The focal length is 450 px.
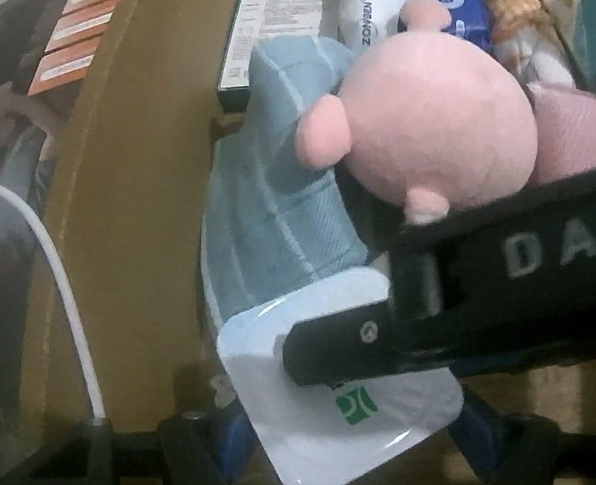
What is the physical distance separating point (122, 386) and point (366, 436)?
0.296 ft

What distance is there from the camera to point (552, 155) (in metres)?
0.20

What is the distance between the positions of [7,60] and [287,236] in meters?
0.48

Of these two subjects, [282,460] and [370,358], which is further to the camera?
[282,460]

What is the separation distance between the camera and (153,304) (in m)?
0.18

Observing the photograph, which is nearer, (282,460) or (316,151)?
(282,460)

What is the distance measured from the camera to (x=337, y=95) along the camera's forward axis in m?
0.18

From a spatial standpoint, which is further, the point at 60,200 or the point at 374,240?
the point at 374,240

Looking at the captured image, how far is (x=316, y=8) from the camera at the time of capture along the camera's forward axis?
0.858ft

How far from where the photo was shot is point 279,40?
207mm

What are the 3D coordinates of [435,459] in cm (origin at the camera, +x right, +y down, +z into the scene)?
(6.0, 9.7, 18.0)

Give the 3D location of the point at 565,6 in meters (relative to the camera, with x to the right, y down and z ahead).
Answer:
(0.149, -0.145, 0.206)

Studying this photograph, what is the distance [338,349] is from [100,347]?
91 millimetres

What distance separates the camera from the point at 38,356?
115 mm

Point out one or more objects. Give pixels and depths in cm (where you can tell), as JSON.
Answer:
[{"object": "green logo", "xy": [354, 415], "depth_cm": 11.1}, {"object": "white cable", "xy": [57, 269]}, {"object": "pink plush doll", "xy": [432, 136], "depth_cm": 17.2}, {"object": "open cardboard box", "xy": [112, 178], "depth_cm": 15.4}, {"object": "light blue cloth", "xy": [281, 203], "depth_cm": 19.3}]

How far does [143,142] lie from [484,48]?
183 millimetres

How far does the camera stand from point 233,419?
0.11 m

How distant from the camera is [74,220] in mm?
132
